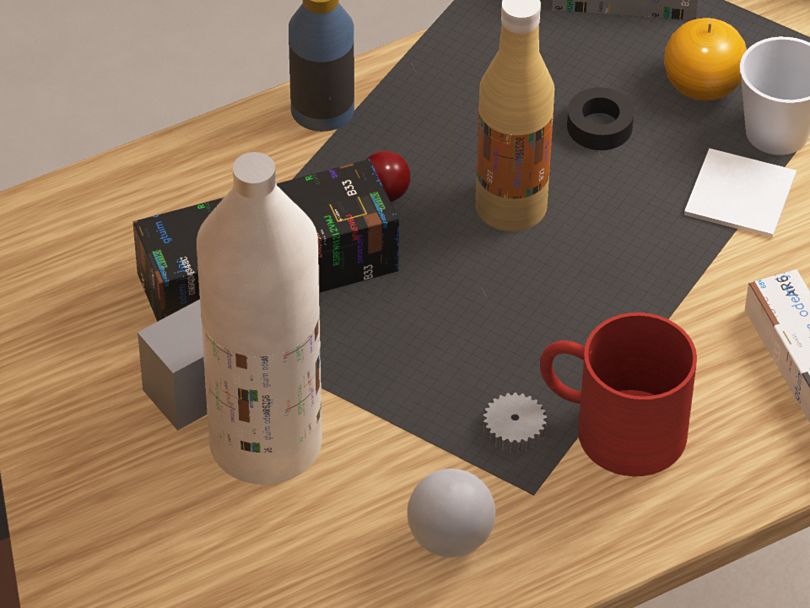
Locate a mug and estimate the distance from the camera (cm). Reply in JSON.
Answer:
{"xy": [633, 371], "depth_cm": 244.2}

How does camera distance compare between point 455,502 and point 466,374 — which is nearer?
point 455,502

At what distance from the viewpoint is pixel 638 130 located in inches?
104.33

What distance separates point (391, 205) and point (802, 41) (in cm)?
38.8

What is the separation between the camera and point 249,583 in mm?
2342

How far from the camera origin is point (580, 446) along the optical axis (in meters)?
2.430

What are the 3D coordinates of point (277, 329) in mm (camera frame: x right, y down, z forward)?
(-93, 19, 2265)

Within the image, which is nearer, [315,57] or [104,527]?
[104,527]

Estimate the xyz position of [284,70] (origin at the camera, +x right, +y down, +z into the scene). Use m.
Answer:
(-0.148, -0.287, 3.828)

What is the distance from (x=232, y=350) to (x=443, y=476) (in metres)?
0.187

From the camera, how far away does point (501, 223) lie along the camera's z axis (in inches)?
101.13

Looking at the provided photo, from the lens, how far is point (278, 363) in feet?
7.528

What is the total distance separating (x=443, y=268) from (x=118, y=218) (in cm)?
27.4

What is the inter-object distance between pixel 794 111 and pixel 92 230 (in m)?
0.589

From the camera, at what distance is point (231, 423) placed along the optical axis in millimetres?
2355

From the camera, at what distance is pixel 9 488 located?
2399 mm

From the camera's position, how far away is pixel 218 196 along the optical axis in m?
2.598

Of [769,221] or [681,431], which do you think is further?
[769,221]
